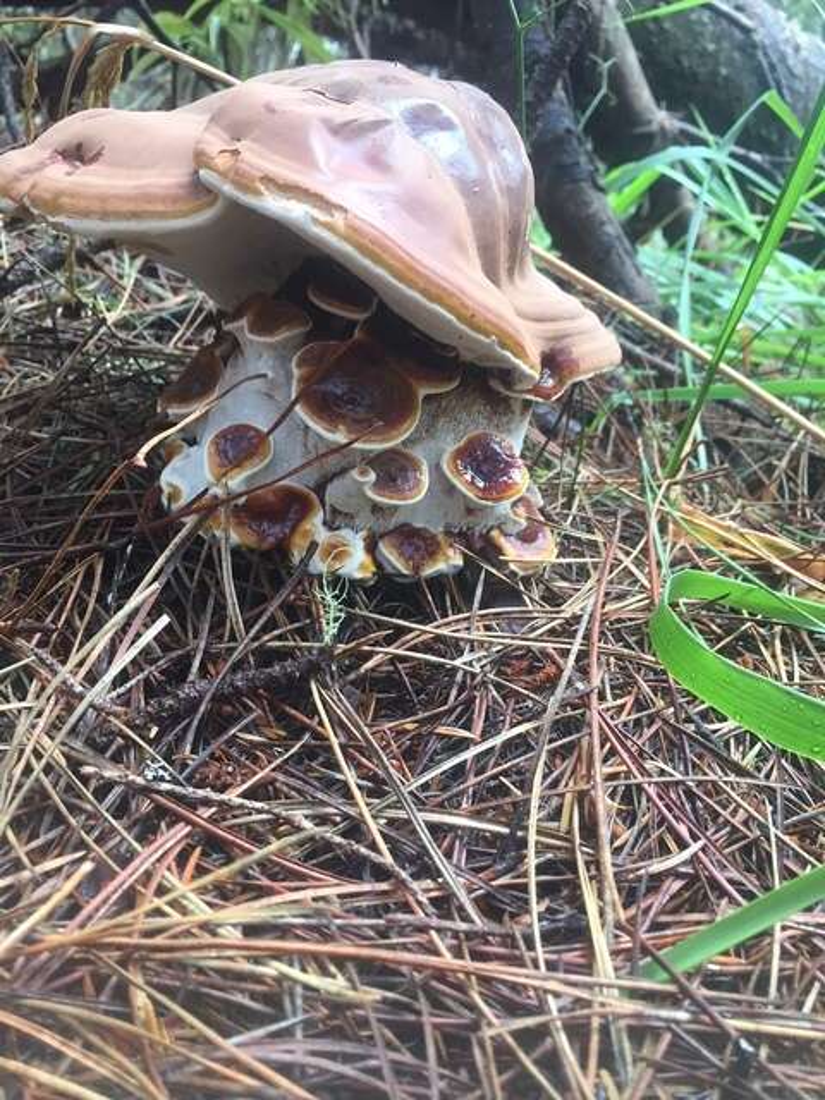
What's the minimum gripper opening that fits around the glossy brown mushroom cap at (354, 394)? Round it. Say it as you would aloud.
four centimetres

